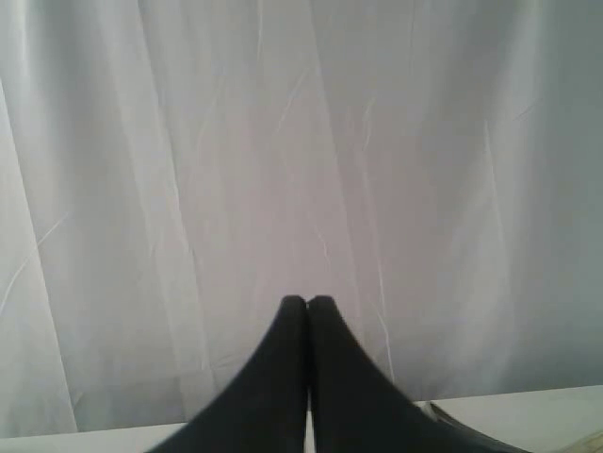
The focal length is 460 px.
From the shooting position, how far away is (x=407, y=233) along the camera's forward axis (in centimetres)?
76.3

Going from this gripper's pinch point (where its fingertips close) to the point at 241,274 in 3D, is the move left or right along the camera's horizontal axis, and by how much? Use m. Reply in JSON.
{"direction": "left", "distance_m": 0.100}

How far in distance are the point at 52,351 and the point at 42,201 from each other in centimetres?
26.0

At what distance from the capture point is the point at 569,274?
774 millimetres

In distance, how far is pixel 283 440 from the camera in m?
0.061

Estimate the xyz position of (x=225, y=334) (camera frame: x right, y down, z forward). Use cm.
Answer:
(-12.8, 21.9, 79.3)

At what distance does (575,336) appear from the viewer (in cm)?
79.1

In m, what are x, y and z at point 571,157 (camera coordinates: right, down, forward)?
(0.429, -0.077, 0.742)

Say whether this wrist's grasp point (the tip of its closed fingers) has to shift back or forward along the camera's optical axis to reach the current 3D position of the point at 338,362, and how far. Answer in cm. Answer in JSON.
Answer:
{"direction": "back", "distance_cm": 3.6}

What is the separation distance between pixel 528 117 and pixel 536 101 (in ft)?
0.088

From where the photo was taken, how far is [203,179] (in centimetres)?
75.4

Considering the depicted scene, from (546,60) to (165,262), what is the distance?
0.685 m

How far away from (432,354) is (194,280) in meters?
0.424

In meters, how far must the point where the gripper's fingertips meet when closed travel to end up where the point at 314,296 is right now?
0.673

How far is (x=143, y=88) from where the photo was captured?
73.3 centimetres

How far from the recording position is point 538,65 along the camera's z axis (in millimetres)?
721

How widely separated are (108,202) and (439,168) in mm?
540

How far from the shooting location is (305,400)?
0.090m

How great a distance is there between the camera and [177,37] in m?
0.719

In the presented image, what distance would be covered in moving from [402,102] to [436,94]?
53 mm

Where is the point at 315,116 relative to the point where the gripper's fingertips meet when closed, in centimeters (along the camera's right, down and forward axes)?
(2.2, -17.3, 61.5)

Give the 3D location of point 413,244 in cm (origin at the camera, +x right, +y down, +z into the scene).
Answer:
(18.6, 6.4, 76.6)
